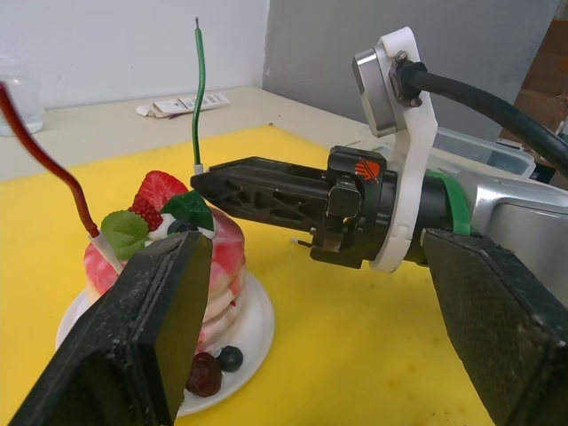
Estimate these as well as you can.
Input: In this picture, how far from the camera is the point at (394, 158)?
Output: About 17.4 cm.
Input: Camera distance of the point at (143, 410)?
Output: About 6.1 cm.
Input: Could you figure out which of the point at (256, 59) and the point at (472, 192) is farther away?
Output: The point at (256, 59).
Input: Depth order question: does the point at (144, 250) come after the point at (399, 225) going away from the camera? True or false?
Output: False.
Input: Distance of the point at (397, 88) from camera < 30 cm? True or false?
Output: True.
